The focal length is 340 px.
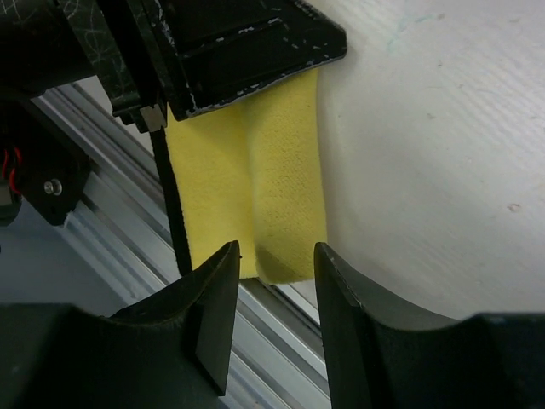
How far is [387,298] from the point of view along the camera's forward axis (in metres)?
0.085

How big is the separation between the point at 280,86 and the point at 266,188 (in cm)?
5.0

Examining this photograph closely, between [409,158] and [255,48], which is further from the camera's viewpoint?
[409,158]

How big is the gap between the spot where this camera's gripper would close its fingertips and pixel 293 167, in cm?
4.4

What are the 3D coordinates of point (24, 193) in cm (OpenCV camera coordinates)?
(-21.6, -1.4, 28.1)

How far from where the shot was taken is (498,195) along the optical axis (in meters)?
0.157

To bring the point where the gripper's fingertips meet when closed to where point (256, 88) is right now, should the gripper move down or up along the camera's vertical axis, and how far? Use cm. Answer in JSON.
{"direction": "up", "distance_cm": 7.0}

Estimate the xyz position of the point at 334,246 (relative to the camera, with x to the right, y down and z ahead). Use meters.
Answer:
(0.032, 0.021, 0.195)

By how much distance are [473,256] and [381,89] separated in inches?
3.78

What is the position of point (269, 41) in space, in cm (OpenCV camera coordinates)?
(-0.4, -7.2, 14.2)

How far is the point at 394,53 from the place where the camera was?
16.2 centimetres

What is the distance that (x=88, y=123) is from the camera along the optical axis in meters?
0.250

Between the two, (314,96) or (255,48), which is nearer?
(255,48)

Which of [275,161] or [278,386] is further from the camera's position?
[278,386]

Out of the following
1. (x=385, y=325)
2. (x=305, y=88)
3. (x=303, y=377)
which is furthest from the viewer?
(x=303, y=377)

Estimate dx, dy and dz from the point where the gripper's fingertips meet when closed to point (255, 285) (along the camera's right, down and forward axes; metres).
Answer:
(-0.015, 0.033, 0.074)

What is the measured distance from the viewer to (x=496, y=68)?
0.483ft

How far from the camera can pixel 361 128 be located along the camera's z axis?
0.575 feet

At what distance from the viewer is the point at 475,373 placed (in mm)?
35

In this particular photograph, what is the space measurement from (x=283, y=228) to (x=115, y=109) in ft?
0.295

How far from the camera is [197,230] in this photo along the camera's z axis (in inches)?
8.04

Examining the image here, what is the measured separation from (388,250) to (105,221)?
0.700 ft

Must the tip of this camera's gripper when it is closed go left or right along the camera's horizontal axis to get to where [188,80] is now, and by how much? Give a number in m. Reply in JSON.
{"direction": "left", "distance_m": 0.034}

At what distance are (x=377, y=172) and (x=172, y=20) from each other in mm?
118

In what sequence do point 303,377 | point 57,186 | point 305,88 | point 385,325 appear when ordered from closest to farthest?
point 385,325, point 305,88, point 303,377, point 57,186

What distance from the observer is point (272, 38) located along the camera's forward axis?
0.142 meters

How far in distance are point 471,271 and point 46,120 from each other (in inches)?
12.19
